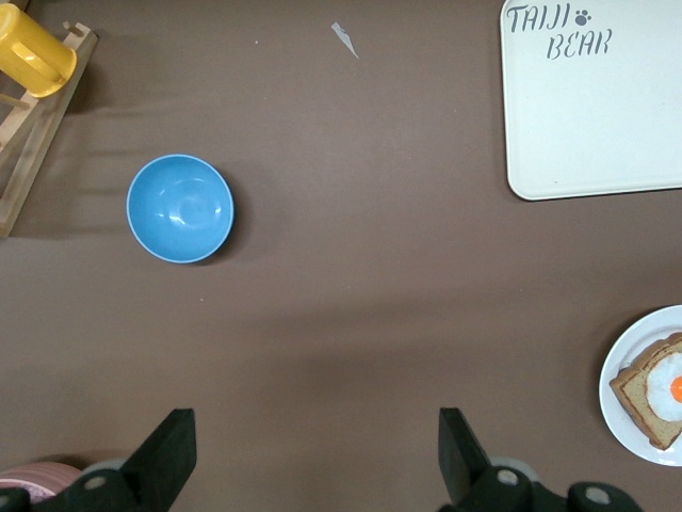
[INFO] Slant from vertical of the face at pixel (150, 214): 42 degrees
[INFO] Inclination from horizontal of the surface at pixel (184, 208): 11 degrees
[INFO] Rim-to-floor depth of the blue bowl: 0.042 meters
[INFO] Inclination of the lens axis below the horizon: 84 degrees
